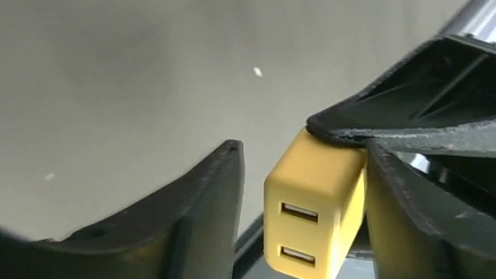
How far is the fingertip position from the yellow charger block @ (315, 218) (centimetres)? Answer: 2.3 cm
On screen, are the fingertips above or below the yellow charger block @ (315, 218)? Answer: above
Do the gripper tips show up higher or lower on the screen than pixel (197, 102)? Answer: lower
